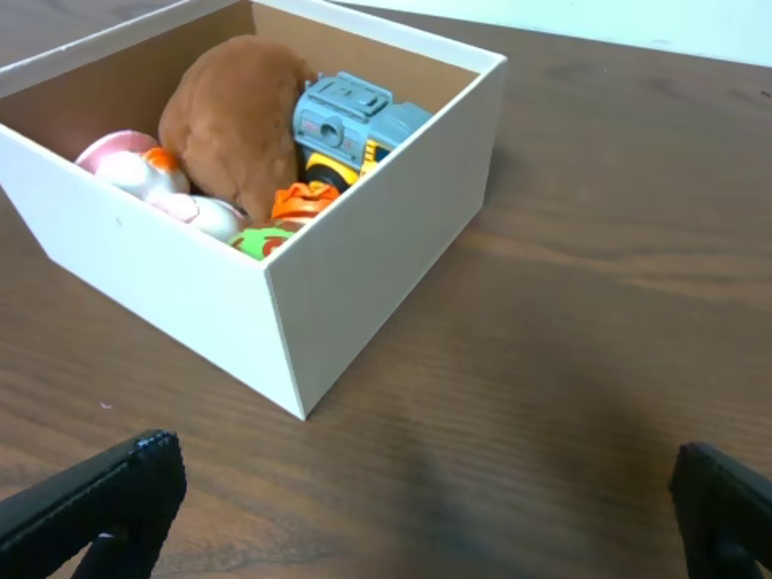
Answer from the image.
Input: How far must the arm move sideways so the gripper is aligned with the box seen at [299, 306]? Reply in plain English.
Output: 4.6 centimetres left, approximately.
Input: how far do I still have to push forward to be even with the box seen at [299, 306]
Reply in plain English.
Output: Roughly 10.0 centimetres ahead of the tips.
